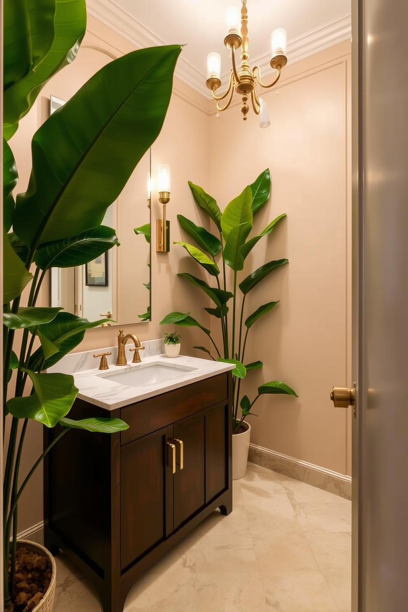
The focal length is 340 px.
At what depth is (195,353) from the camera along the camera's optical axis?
262 centimetres

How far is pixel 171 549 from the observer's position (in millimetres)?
1670

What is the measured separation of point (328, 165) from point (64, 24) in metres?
1.77

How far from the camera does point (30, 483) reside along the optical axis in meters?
1.63

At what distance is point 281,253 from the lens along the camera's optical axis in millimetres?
2350

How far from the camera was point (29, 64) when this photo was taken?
0.62m

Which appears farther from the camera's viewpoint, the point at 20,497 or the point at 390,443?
the point at 20,497

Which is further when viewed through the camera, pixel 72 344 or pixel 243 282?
pixel 243 282

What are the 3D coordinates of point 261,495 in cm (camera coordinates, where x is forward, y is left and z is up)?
(213, -36, -118)

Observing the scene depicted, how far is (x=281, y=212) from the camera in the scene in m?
2.34

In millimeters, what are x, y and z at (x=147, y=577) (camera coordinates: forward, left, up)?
(1516, 250, -1206)

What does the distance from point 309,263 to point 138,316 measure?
116 cm

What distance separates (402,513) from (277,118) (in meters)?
2.52

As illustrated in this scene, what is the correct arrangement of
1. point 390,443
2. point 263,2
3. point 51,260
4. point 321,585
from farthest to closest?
point 263,2 → point 321,585 → point 51,260 → point 390,443

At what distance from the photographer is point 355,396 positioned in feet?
2.56

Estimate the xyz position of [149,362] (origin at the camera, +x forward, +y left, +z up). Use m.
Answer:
(2.03, 0.32, -0.33)

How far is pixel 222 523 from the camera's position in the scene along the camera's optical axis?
1867mm

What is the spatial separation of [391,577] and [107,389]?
1.25 meters

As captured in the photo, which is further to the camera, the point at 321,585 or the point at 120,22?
the point at 120,22

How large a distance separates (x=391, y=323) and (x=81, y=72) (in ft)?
6.83

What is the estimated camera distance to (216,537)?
5.77 feet

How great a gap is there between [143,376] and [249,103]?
2.04 metres

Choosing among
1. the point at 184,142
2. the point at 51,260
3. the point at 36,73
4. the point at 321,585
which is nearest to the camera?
the point at 36,73
